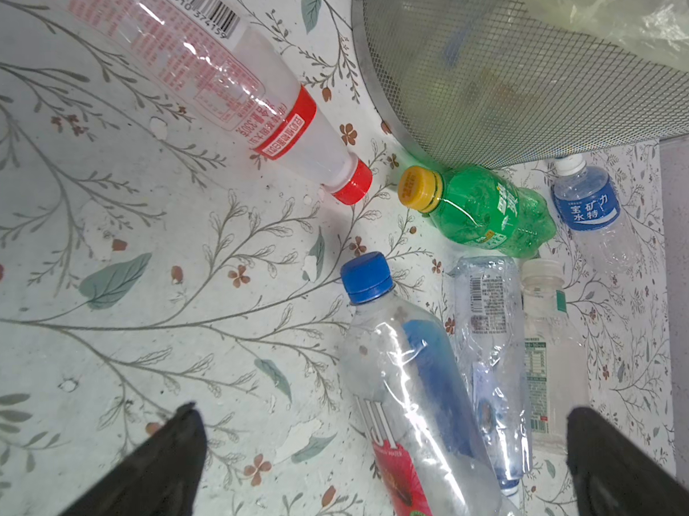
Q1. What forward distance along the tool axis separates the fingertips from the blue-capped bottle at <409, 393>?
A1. 3.5 inches

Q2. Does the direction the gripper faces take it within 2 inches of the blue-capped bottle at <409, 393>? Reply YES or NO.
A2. NO

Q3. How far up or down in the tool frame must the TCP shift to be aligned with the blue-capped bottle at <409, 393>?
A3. down 3.8 inches

